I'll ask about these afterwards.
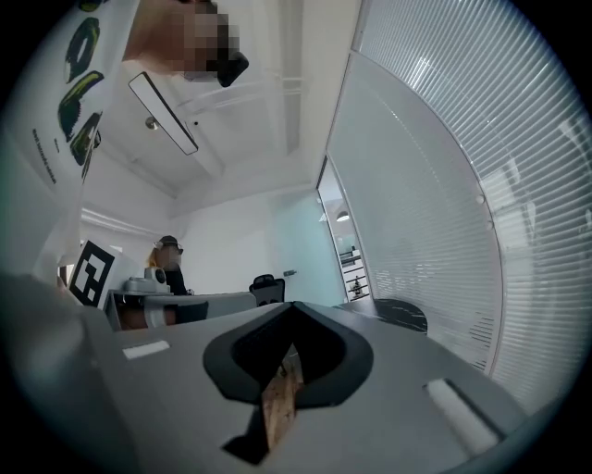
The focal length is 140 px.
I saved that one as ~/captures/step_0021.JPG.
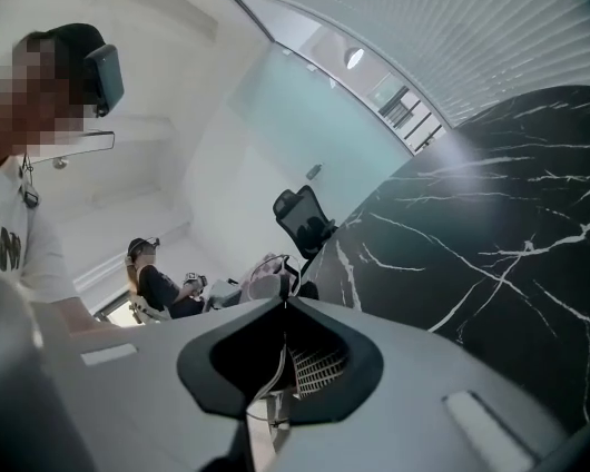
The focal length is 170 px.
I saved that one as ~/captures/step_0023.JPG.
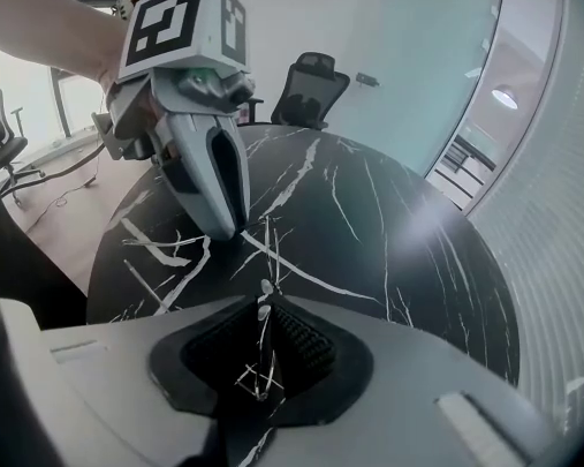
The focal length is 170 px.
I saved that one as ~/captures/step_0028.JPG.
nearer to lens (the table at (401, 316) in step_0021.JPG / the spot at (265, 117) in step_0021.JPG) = table at (401, 316) in step_0021.JPG
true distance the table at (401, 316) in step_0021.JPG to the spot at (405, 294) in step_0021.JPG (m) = 0.25
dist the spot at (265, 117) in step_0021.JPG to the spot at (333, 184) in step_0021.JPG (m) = 1.75
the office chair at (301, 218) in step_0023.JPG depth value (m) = 1.63
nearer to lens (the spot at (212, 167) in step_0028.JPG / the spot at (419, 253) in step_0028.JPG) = spot at (212, 167) in step_0028.JPG
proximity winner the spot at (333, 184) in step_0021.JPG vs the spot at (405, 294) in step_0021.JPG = spot at (405, 294) in step_0021.JPG
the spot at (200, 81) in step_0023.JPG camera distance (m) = 1.58
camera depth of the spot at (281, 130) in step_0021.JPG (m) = 2.27
